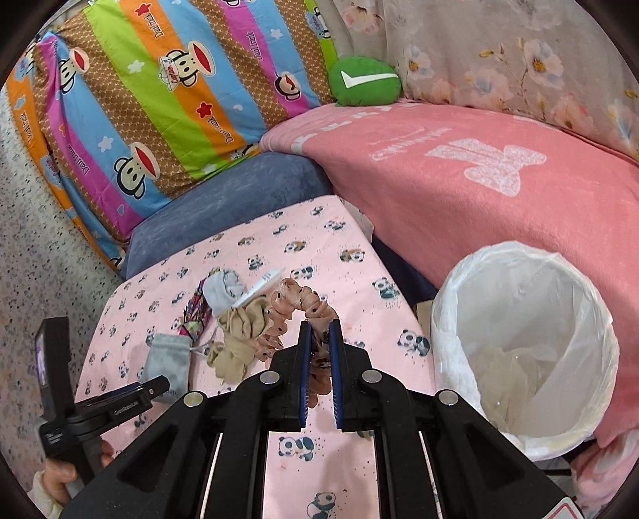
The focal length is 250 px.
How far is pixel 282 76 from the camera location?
845mm

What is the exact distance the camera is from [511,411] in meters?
0.238

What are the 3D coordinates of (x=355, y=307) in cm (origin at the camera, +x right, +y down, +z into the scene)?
(4.0, 4.5, 28.6)

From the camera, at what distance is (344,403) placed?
2.81 inches

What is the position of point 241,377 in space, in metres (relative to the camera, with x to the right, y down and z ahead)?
(-0.086, 0.116, 0.238)

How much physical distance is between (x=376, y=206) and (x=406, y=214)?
10.2 cm

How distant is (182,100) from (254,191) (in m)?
0.524

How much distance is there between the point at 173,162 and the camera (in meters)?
0.798

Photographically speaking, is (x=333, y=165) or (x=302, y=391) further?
(x=333, y=165)

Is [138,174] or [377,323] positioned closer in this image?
[377,323]

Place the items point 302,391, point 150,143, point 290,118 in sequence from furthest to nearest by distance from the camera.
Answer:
point 290,118 > point 150,143 > point 302,391

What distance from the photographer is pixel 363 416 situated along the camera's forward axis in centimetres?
6.7

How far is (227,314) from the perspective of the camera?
10.15 inches

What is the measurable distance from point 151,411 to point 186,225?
1.779 ft

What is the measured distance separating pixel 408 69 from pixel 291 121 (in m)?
0.603

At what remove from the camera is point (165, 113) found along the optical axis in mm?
659

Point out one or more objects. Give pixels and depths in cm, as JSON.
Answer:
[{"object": "bin liner", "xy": [523, 343], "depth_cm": 30.7}, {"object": "pillow", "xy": [365, 82], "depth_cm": 91.2}, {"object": "scrunchie", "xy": [294, 304], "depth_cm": 14.6}]

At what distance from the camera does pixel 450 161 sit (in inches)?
15.27
